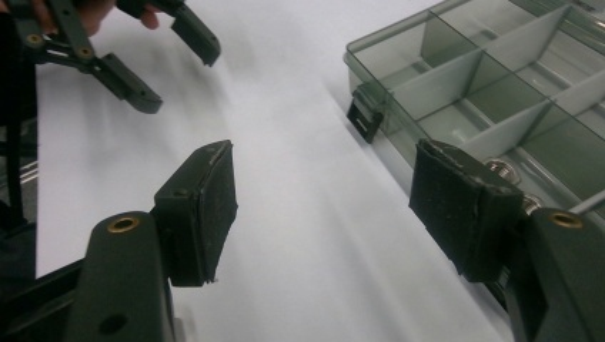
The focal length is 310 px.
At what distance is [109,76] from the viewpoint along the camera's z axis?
185 mm

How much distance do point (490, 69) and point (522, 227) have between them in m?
0.145

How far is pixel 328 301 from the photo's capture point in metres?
0.161

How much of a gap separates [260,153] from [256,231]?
0.058 meters

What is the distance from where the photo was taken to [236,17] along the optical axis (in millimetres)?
311

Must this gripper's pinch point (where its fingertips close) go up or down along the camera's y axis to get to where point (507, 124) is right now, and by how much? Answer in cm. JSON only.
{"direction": "up", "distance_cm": 3.0}

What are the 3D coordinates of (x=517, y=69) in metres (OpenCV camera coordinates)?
(0.152, -0.072, 0.217)

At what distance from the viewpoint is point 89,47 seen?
0.178m

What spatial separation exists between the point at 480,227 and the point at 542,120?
0.435 feet

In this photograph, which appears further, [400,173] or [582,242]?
[400,173]

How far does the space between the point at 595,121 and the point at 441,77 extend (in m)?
0.101

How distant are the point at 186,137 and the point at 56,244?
11.1cm

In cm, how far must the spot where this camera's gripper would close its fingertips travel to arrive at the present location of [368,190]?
8.5

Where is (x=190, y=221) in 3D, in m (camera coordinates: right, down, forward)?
(-0.026, 0.012, 0.072)

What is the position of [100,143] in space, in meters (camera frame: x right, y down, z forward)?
(-0.162, -0.022, 0.248)

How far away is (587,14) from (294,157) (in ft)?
0.639

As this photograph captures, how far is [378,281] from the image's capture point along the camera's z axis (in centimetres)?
16.3

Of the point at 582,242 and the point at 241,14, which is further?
the point at 241,14

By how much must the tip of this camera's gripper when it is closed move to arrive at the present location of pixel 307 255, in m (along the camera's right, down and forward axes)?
(-0.006, 0.042, 0.063)

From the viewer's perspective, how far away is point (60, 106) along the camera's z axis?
28.1 centimetres

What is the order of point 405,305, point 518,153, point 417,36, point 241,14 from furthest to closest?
1. point 241,14
2. point 417,36
3. point 518,153
4. point 405,305

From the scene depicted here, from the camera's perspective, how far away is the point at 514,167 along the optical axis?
183 mm

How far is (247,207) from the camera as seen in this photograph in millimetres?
197

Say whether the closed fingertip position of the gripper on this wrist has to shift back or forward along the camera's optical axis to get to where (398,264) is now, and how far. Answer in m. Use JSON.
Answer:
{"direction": "forward", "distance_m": 0.053}

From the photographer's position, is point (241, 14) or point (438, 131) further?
point (241, 14)

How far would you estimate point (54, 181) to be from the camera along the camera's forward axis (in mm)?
234

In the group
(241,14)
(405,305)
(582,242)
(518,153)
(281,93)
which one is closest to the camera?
(582,242)
